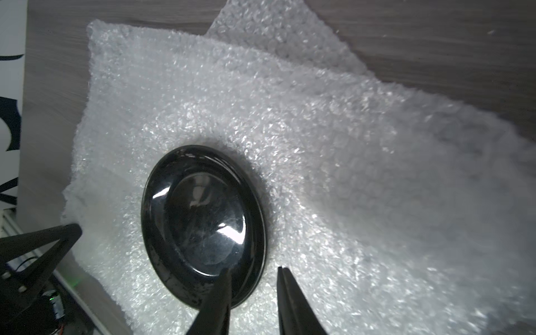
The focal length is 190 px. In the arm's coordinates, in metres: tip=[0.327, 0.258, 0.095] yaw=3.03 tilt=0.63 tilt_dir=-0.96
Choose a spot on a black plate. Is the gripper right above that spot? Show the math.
Black plate: at (203, 231)
Spot straight below the gripper: (298, 233)
Error right in the image: about -0.094 m
Error up in the image: about -0.011 m
Image right, in the arm's axes = (cos(yaw), sin(yaw)) = (cos(3.03), sin(3.03)) = (-0.994, 0.111)
Image up, in the arm's axes = (-sin(yaw), cos(yaw)) = (-0.111, -0.994)
Move = error right * image right + error up * image up = -0.094 * (-0.994, 0.111) + (-0.011) * (-0.111, -0.994) = (0.095, 0.000) m
Target = tip + move = (0.327, 0.258) + (0.095, 0.000) = (0.422, 0.258) m
Length of the move = sqrt(0.095^2 + 0.000^2) = 0.095 m
Lined up (within 0.02 m)? 0.095 >= 0.02, so no
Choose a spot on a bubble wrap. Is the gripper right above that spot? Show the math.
Bubble wrap: at (393, 176)
Spot straight below the gripper: (298, 233)
Error right in the image: about 0.067 m
Error up in the image: about 0.046 m
Image right, in the arm's axes = (cos(yaw), sin(yaw)) = (cos(3.03), sin(3.03)) = (-0.994, 0.111)
Image up, in the arm's axes = (-sin(yaw), cos(yaw)) = (-0.111, -0.994)
Move = error right * image right + error up * image up = 0.067 * (-0.994, 0.111) + 0.046 * (-0.111, -0.994) = (-0.072, -0.038) m
Target = tip + move = (0.327, 0.258) + (-0.072, -0.038) = (0.255, 0.220) m
Length of the move = sqrt((-0.072)^2 + (-0.038)^2) = 0.081 m
Lined up (within 0.02 m)? 0.081 >= 0.02, so no
